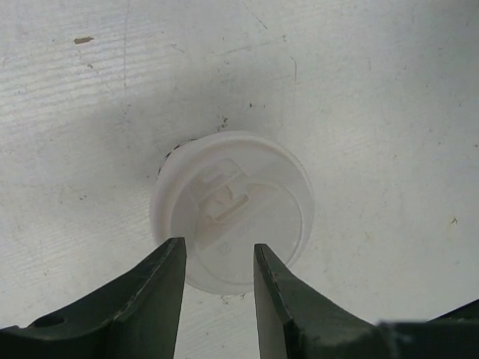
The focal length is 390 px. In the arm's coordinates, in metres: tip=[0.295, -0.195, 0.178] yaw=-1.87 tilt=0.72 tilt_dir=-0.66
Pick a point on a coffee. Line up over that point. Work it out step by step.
Coffee: at (233, 195)
Going straight down, the gripper lands at: (196, 221)
Offset right in the image ≈ 0.018 m
Offset up in the image ≈ 0.012 m
Image right, in the arm's axes = (cos(yaw), sin(yaw)) = (cos(-1.87), sin(-1.87)) = (-0.295, -0.956)
Image up, in the arm's axes = (-sin(yaw), cos(yaw)) = (0.956, -0.295)
Move = offset right * image right + offset up * image up = 0.018 * (-0.295, -0.956) + 0.012 * (0.956, -0.295) = (0.006, -0.021) m
New position = tip + move = (0.295, -0.195) + (0.006, -0.021) = (0.301, -0.216) m
Length of the move = sqrt(0.006^2 + (-0.021)^2) = 0.022 m
Lined up before moving (within 0.02 m)? 0.022 >= 0.02, so no
